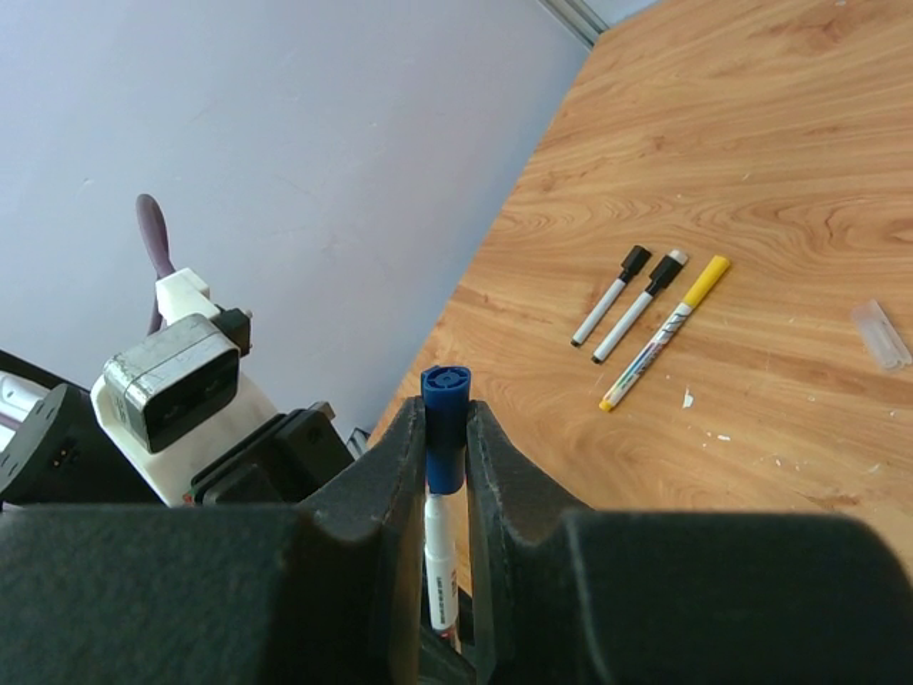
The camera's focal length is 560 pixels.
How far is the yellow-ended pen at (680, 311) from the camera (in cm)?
40.6
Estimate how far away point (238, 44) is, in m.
0.710
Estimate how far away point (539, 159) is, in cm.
79.1
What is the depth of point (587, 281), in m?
0.544
